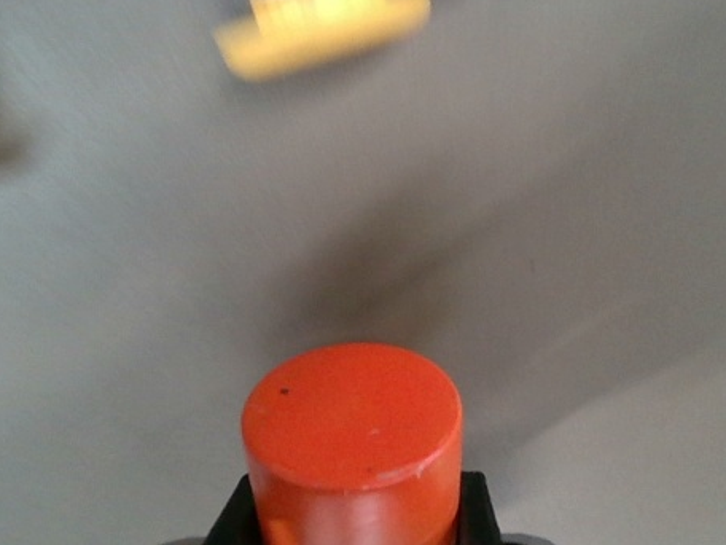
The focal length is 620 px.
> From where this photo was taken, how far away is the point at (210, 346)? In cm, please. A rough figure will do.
16 cm
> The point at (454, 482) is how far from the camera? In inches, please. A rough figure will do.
5 in
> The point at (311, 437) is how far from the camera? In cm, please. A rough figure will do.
12 cm
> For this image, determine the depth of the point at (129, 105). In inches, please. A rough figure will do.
5 in
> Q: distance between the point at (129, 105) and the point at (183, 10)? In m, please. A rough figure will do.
0.02 m
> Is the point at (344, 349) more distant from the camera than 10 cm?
yes
